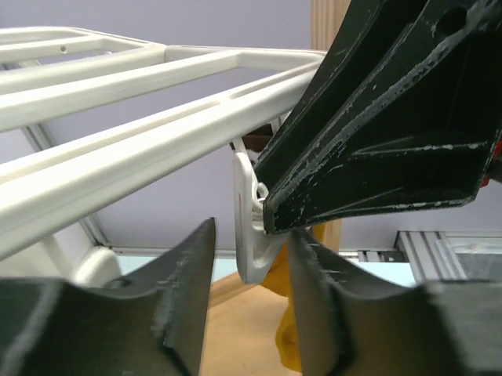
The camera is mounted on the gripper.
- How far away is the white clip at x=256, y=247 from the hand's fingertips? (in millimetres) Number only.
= 26
